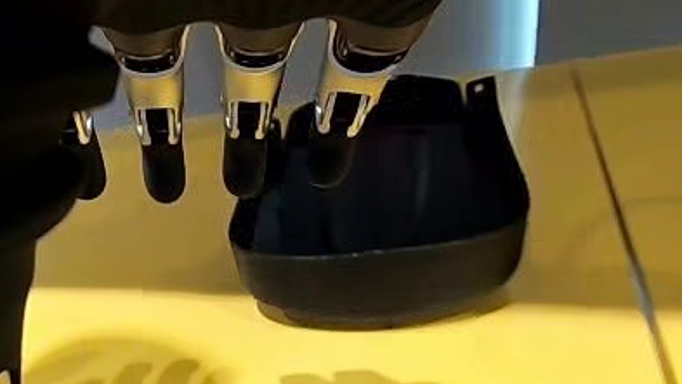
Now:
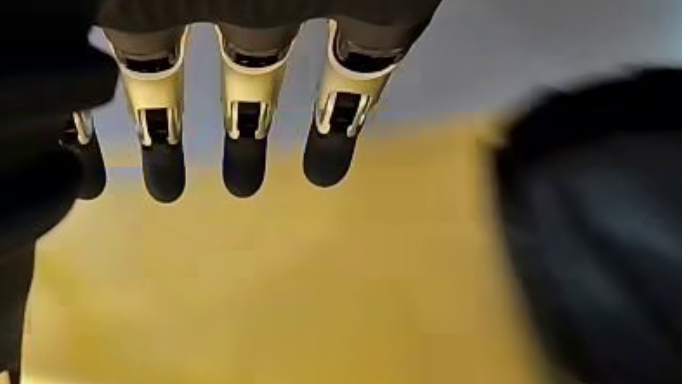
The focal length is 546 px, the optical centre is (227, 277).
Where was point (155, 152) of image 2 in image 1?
on the gripper
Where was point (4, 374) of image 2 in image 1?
on the gripper
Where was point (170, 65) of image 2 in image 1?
on the gripper
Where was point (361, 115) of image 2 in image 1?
on the gripper
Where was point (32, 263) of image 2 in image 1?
on the gripper
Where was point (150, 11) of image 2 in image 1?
on the gripper
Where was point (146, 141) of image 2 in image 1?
on the gripper
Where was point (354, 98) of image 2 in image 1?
on the gripper
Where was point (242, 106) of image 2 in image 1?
on the gripper
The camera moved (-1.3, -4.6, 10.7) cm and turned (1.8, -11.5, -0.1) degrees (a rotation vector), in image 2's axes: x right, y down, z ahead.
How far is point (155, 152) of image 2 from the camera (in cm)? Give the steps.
In image 1: it moves with the camera, so can't triangulate
Depth by eye ≈ 16.1 cm
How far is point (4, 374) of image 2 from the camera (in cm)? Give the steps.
In image 1: it moves with the camera, so can't triangulate
Depth by eye ≈ 7.1 cm
